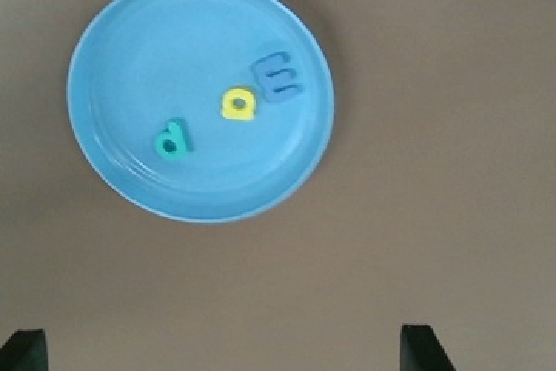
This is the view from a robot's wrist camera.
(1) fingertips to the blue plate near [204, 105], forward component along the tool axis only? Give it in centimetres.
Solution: 30.7 cm
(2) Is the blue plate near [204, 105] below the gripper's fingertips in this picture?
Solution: No
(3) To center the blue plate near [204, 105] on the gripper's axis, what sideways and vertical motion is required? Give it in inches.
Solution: Left by 1.5 in and up by 1.6 in
